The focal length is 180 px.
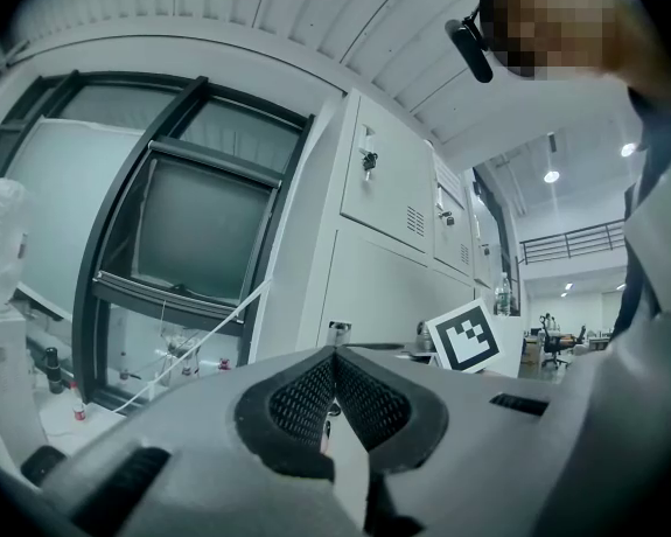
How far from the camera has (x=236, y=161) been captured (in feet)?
2.877

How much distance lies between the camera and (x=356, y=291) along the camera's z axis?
0.296 metres

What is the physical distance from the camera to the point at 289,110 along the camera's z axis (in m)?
1.058

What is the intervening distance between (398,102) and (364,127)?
1407 millimetres

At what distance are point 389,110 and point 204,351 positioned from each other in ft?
7.906

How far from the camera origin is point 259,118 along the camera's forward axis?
1.048m

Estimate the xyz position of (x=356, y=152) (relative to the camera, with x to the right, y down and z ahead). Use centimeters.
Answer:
(4.6, -24.9, 33.3)

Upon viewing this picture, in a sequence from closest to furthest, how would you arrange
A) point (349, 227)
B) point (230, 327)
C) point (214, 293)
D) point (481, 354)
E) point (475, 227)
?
point (481, 354)
point (349, 227)
point (475, 227)
point (230, 327)
point (214, 293)

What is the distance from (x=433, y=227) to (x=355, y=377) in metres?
0.473

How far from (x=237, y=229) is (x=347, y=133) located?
2.768 feet

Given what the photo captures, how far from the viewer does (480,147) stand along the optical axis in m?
1.076

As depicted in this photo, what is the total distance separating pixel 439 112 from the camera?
1.098 meters

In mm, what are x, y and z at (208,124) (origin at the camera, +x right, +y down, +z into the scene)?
(-920, -1035, 868)

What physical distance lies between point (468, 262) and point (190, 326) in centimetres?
118.5

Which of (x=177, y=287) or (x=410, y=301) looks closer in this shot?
(x=410, y=301)

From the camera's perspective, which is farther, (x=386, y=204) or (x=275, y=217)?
(x=275, y=217)

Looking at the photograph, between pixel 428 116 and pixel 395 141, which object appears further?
pixel 428 116

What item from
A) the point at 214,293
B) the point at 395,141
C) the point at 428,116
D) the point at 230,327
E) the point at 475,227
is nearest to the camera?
the point at 395,141

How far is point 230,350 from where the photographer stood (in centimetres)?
119.1

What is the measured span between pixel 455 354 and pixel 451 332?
22 millimetres

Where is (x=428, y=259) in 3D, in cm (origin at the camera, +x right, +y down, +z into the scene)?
(23.3, -2.1, 41.0)

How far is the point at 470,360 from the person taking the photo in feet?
0.435

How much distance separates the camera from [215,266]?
0.867 m
